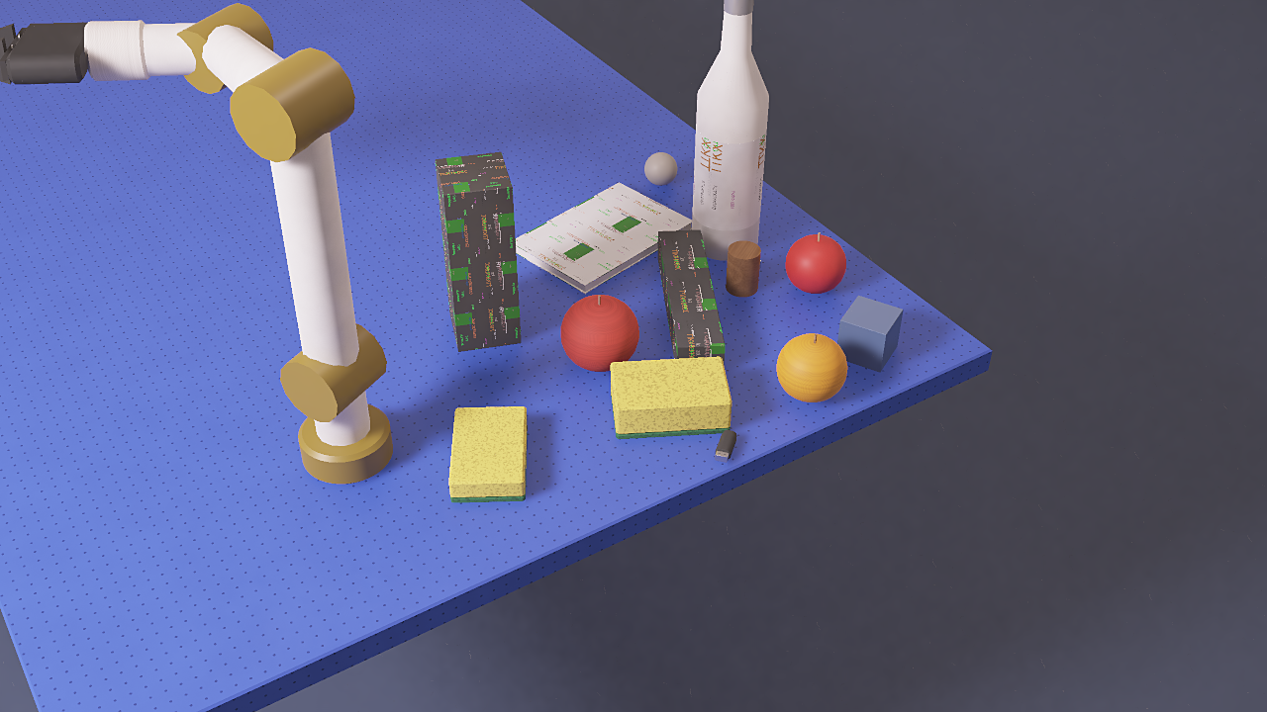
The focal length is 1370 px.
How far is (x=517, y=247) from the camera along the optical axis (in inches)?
60.78

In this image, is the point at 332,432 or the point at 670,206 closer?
the point at 332,432

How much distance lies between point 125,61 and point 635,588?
3.512 feet

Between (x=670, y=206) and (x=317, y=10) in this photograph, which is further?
(x=317, y=10)

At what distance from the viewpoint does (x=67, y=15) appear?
6.609 feet

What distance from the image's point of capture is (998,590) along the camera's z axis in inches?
79.37

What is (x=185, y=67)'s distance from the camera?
130.1 centimetres

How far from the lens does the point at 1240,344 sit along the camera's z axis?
2475 mm

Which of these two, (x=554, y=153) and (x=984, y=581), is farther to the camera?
(x=984, y=581)

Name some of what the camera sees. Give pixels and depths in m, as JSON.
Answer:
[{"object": "sponge", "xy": [670, 398], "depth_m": 1.295}, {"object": "book", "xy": [600, 236], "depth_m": 1.554}]

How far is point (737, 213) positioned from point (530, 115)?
0.42m

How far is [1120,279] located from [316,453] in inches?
73.34

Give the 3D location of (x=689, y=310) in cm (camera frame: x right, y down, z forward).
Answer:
(5.7, -4.7, 140.7)

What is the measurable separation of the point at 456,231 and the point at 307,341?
8.23 inches

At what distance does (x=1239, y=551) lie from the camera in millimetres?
2081

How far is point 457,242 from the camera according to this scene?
1325mm

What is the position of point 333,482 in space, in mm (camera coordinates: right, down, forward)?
(-274, 115, 1251)

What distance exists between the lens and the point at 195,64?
1.30 m
